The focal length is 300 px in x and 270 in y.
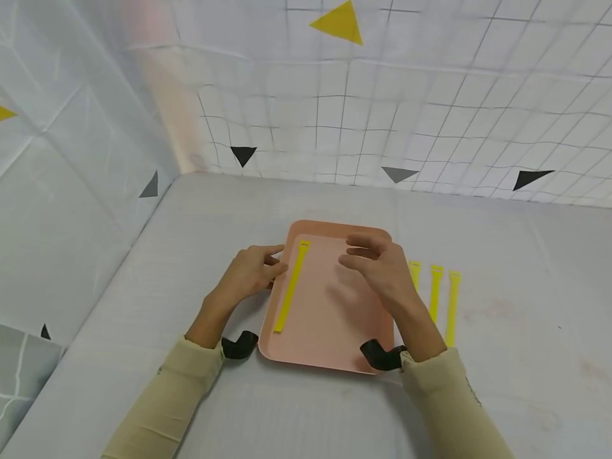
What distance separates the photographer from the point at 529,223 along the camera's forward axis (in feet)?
2.041

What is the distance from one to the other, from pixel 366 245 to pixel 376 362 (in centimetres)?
17.0

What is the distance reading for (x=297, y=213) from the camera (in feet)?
2.006

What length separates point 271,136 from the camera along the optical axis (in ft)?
1.874

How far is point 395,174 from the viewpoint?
2.081ft

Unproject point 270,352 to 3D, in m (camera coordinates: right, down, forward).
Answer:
(-0.052, 0.196, 0.437)

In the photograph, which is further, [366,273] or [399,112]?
[399,112]

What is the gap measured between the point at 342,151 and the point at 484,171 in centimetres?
29.1

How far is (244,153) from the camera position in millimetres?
621

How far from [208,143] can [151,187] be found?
149 mm

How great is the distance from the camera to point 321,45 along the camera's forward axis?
0.421 m

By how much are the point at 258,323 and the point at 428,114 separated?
18.34 inches

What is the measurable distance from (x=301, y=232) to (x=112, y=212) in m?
0.305

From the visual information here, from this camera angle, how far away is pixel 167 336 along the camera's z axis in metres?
0.432

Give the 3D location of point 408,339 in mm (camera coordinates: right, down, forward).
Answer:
(118, 140, 344)

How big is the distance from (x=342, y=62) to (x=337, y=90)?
47 millimetres

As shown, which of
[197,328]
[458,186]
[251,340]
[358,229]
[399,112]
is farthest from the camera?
[458,186]

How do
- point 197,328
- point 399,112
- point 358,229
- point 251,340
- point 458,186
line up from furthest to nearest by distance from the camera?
point 458,186, point 358,229, point 399,112, point 251,340, point 197,328

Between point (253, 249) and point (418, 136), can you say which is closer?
point (253, 249)

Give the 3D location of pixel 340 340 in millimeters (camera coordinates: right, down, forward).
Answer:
(51, 182, 448)

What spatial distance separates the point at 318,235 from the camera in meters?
0.574

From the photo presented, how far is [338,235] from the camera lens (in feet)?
1.887

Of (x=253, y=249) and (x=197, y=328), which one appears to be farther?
(x=253, y=249)
